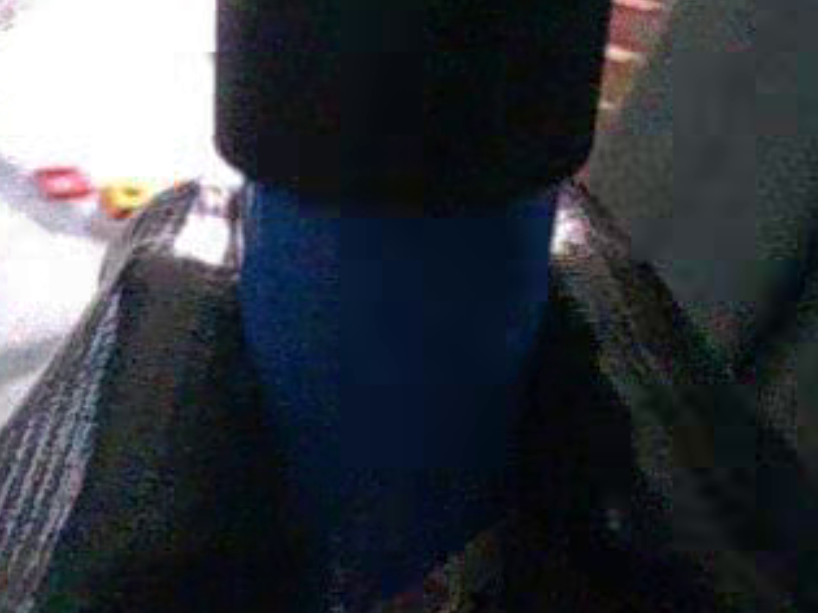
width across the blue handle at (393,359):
1.6 centimeters
